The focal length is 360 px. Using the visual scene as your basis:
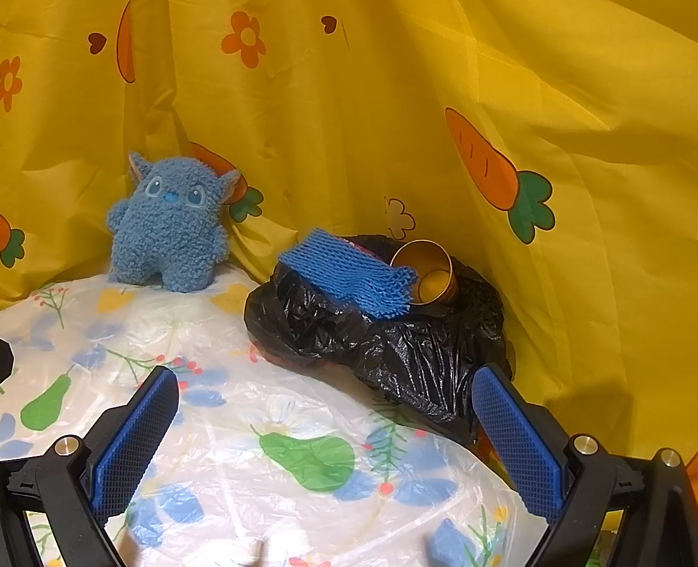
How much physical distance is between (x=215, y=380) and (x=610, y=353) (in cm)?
37.8

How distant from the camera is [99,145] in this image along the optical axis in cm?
40.1

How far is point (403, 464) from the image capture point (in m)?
0.27

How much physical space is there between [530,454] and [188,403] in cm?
32.3

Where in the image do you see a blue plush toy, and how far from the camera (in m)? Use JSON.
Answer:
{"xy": [173, 224], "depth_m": 0.461}

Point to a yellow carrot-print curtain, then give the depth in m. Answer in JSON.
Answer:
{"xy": [500, 68], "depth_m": 0.210}

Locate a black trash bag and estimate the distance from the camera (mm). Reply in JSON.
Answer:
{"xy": [384, 334], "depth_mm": 333}

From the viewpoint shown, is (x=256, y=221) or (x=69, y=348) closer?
(x=69, y=348)

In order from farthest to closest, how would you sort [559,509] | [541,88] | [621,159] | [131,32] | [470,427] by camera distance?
[131,32] → [470,427] → [541,88] → [621,159] → [559,509]

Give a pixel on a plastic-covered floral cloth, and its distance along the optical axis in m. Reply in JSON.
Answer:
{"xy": [268, 444], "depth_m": 0.282}

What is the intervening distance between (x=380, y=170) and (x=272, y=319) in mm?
259

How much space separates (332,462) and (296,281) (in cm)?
20.8

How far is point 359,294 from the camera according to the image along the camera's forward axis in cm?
37.2

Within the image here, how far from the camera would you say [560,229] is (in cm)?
24.0

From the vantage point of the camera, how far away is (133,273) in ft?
1.54

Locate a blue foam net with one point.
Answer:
[349, 271]

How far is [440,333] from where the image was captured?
34.8 centimetres

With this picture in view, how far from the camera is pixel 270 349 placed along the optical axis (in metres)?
0.37

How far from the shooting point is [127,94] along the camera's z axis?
0.39 meters

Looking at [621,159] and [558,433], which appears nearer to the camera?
[558,433]

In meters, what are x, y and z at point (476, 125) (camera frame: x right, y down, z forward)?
(0.108, -0.130, 0.263)

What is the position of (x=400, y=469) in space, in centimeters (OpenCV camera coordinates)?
(4.5, 15.3, 26.4)

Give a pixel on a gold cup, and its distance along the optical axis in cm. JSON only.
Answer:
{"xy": [428, 273], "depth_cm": 39.2}
